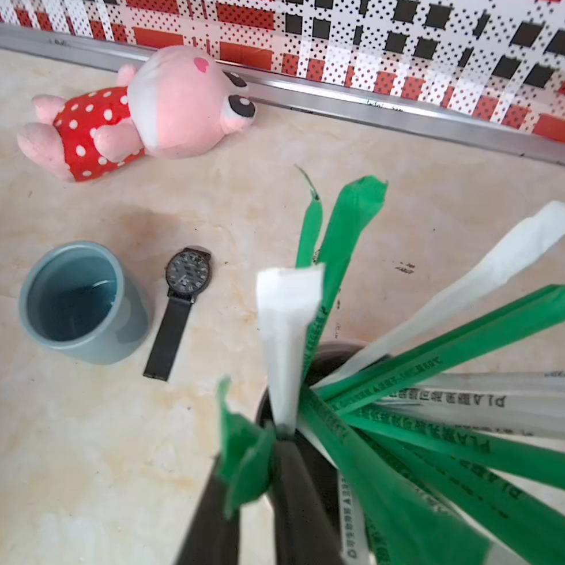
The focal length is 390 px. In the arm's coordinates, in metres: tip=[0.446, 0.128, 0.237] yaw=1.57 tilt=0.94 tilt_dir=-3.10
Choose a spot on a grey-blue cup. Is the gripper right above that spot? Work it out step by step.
Grey-blue cup: at (81, 303)
Going straight down, the gripper lands at: (254, 481)
Error right in the image: about -0.157 m
Error up in the image: about 0.121 m
Image right, in the arm's axes = (cos(yaw), sin(yaw)) = (cos(1.57), sin(1.57)) = (0.001, 1.000)
Image up, in the arm's axes = (-sin(yaw), cos(yaw)) = (-1.000, 0.001)
Move = error right * image right + error up * image up = -0.157 * (0.001, 1.000) + 0.121 * (-1.000, 0.001) = (-0.121, -0.157) m
New position = tip + move = (0.446, 0.128) + (-0.121, -0.157) = (0.325, -0.029) m
Length of the move = sqrt((-0.121)^2 + (-0.157)^2) = 0.198 m
Lined up (within 0.02 m)? 0.198 >= 0.02, so no
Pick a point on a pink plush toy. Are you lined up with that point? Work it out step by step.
Pink plush toy: at (177, 104)
Going straight down, the gripper lands at: (254, 481)
Error right in the image: about -0.074 m
Error up in the image: about 0.262 m
Image right, in the arm's axes = (cos(yaw), sin(yaw)) = (cos(1.57), sin(1.57)) = (0.001, 1.000)
Image up, in the arm's axes = (-sin(yaw), cos(yaw)) = (-1.000, 0.001)
Move = error right * image right + error up * image up = -0.074 * (0.001, 1.000) + 0.262 * (-1.000, 0.001) = (-0.262, -0.074) m
New position = tip + move = (0.446, 0.128) + (-0.262, -0.074) = (0.184, 0.054) m
Length of the move = sqrt((-0.262)^2 + (-0.074)^2) = 0.272 m
Lined up (within 0.02 m)? 0.272 >= 0.02, so no
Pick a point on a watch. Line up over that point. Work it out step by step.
Watch: at (188, 267)
Going straight down, the gripper lands at: (254, 481)
Error right in the image: about -0.070 m
Error up in the image: about 0.157 m
Image right, in the arm's axes = (cos(yaw), sin(yaw)) = (cos(1.57), sin(1.57)) = (0.001, 1.000)
Image up, in the arm's axes = (-sin(yaw), cos(yaw)) = (-1.000, 0.001)
Move = error right * image right + error up * image up = -0.070 * (0.001, 1.000) + 0.157 * (-1.000, 0.001) = (-0.157, -0.070) m
New position = tip + move = (0.446, 0.128) + (-0.157, -0.070) = (0.289, 0.058) m
Length of the move = sqrt((-0.157)^2 + (-0.070)^2) = 0.172 m
Lined up before the move (within 0.02 m)? 0.172 >= 0.02, so no
